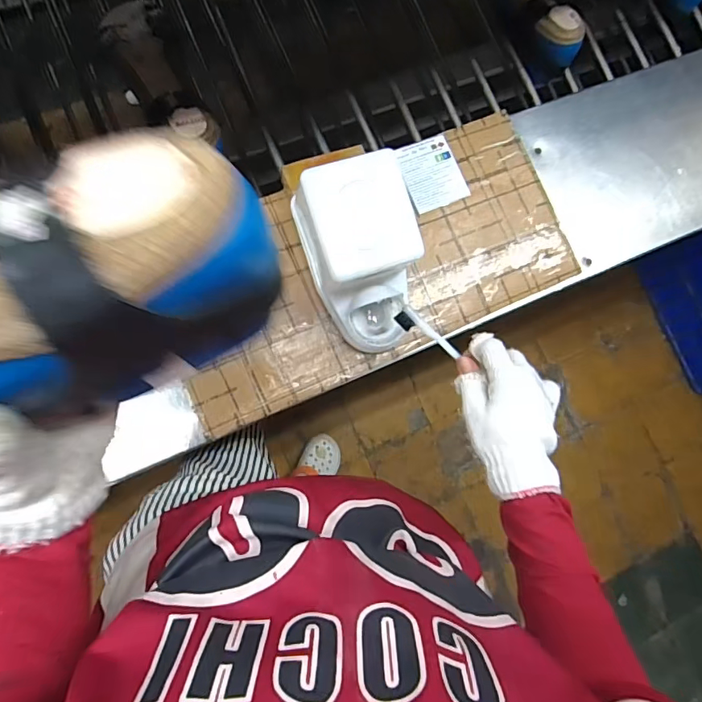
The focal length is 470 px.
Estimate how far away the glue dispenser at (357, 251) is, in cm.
49.7
